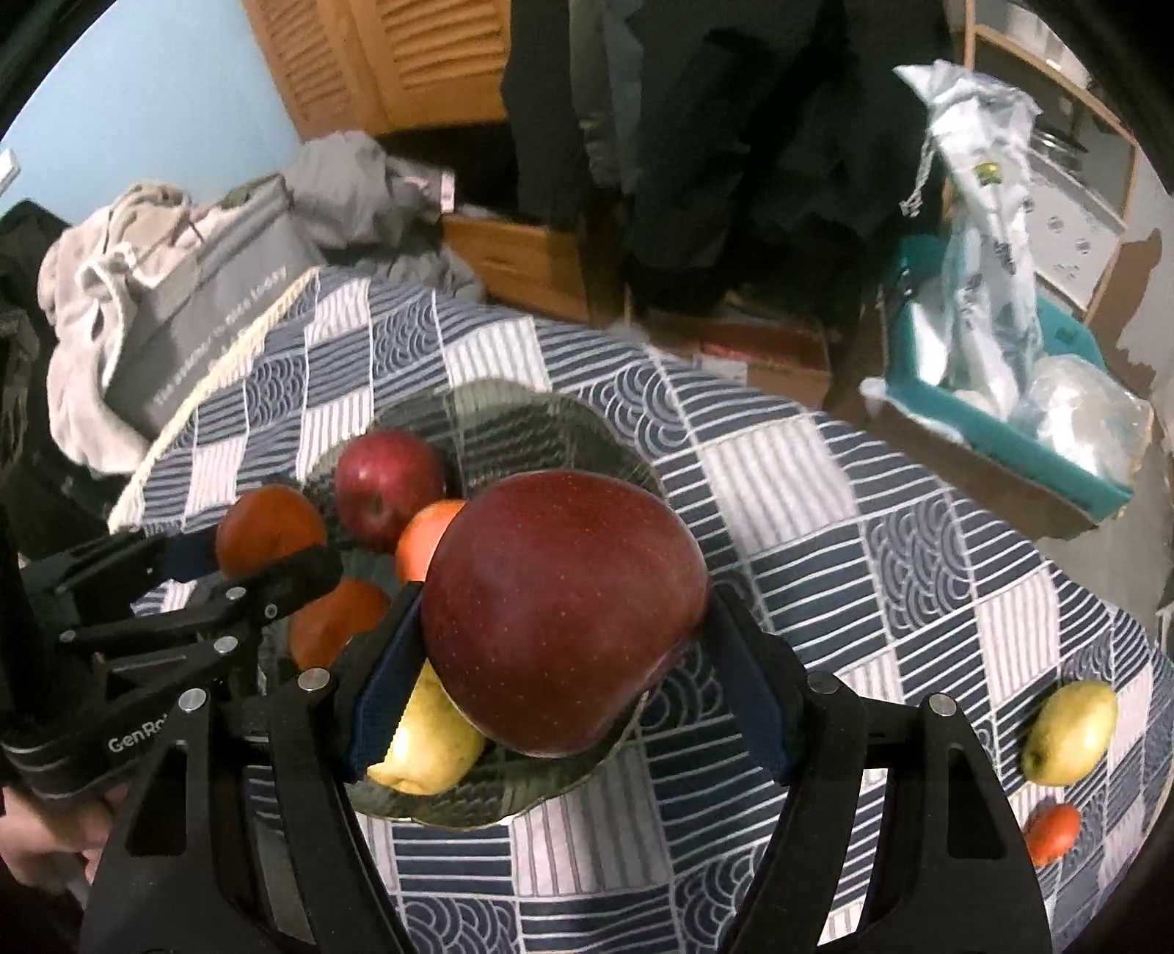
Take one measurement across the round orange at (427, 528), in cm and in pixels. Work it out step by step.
Real size ≈ 4.5 cm
Endpoints: (400, 579), (443, 499)
Apparent size = √((443 - 400)² + (579 - 499)²) = 91 px
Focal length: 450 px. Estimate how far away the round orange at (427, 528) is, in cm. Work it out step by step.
Depth = focal length × real size / apparent size = 450 × 4.5 / 91 = 22.3 cm
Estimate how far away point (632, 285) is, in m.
0.756
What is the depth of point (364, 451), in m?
0.235
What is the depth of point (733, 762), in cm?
16.4
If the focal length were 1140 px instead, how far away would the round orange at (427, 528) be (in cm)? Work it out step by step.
Depth = focal length × real size / apparent size = 1140 × 4.5 / 91 = 56.4 cm
